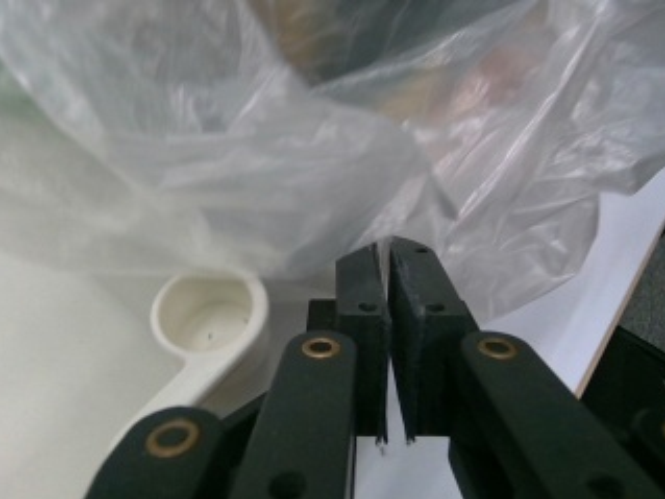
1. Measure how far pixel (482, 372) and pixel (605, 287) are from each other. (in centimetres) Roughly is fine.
13 centimetres.
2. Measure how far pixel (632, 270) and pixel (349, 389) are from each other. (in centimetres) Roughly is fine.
16 centimetres.
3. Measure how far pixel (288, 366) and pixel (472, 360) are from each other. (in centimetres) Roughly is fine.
3 centimetres.
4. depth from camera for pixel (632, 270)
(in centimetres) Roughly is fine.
17 centimetres.
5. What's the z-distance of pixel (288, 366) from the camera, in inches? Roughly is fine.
3 inches.
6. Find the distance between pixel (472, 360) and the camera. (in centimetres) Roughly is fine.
7 centimetres.
